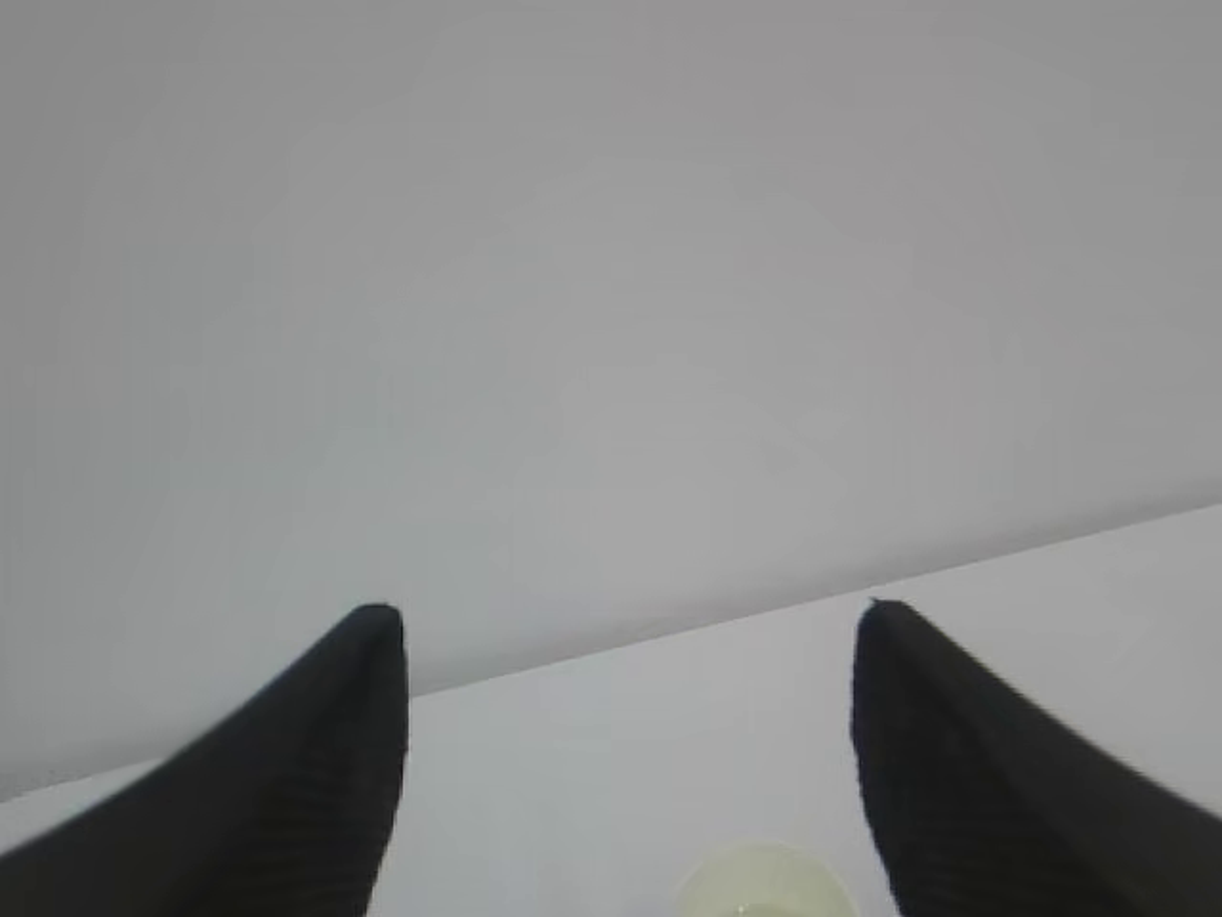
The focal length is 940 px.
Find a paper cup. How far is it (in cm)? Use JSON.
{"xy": [766, 885], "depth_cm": 35.0}
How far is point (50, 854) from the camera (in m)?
0.07
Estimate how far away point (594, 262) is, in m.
0.49
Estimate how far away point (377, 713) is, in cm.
10.3
